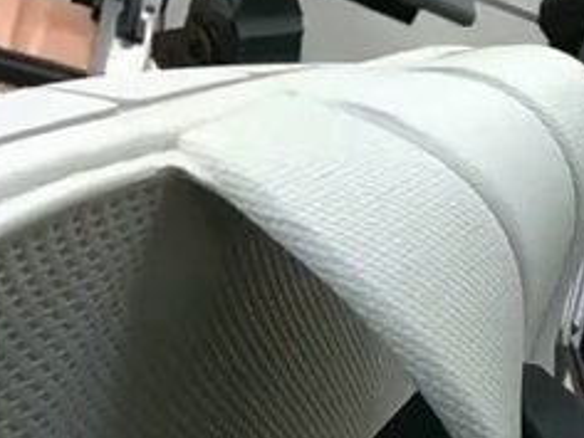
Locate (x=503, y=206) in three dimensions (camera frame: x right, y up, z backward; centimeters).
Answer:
(2.7, 0.2, -10.0)

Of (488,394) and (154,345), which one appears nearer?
(488,394)

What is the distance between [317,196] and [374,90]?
0.027 metres

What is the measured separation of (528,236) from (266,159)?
0.039 m

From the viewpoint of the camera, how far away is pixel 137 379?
0.116 meters

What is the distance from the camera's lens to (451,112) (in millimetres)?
106

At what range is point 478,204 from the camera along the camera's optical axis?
9.6 cm

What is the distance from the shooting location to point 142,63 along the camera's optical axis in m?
0.741

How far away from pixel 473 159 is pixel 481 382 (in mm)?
32

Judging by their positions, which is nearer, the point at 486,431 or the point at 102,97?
the point at 486,431

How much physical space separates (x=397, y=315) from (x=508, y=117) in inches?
1.96

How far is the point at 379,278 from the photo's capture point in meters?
0.080

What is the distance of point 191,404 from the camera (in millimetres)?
127

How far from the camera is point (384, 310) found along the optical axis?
0.257ft

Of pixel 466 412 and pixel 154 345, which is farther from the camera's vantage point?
pixel 154 345

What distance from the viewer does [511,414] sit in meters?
0.081

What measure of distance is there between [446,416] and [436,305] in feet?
0.038

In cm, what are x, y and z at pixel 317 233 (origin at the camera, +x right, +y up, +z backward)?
(0.3, -0.2, -8.0)

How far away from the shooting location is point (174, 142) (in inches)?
3.76

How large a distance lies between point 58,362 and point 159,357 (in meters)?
0.017

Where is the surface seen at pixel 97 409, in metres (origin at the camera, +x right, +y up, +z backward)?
(-0.026, -0.026, -0.113)
